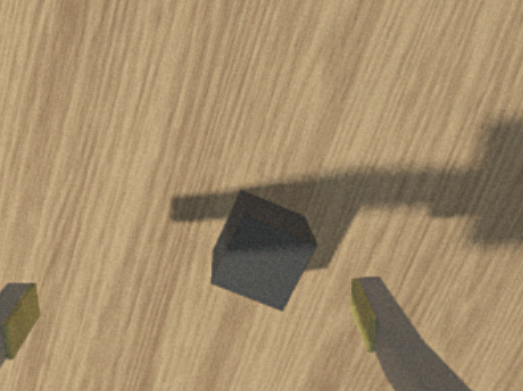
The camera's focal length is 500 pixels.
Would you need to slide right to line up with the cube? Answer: Yes
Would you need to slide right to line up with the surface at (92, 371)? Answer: No
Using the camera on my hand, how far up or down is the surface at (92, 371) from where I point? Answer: Down by 73 millimeters
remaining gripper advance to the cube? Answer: 29 millimeters
